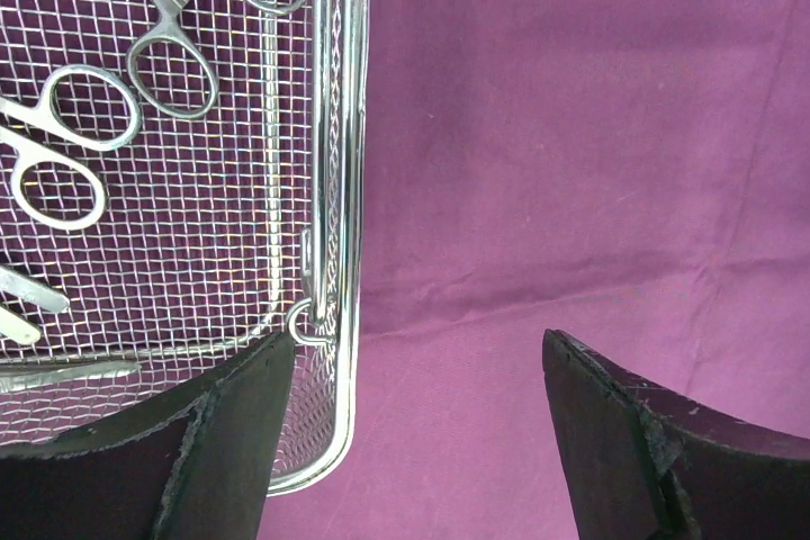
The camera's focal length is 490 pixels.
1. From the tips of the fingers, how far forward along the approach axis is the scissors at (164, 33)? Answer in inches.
3
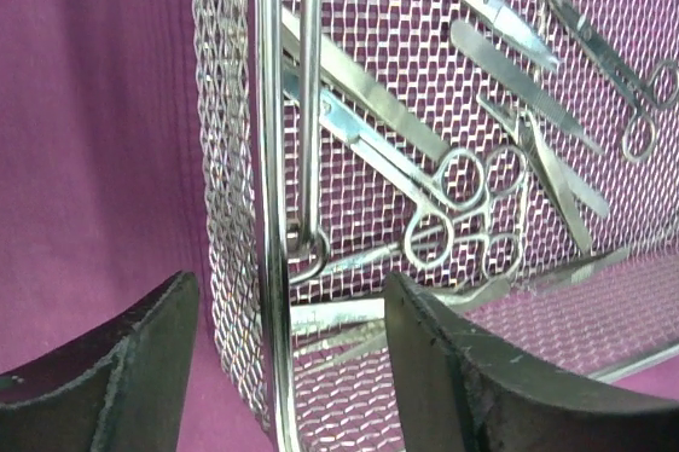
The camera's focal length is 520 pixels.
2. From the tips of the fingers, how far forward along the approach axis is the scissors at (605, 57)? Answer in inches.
6
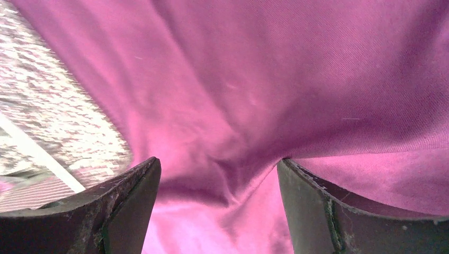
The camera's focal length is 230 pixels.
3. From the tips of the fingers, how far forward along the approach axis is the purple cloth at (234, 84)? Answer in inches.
2
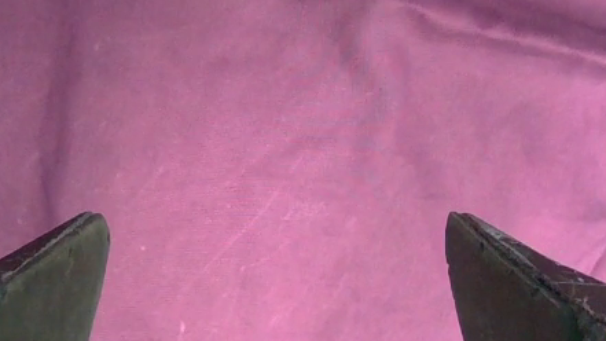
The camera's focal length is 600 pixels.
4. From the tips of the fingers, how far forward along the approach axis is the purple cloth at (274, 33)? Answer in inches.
4
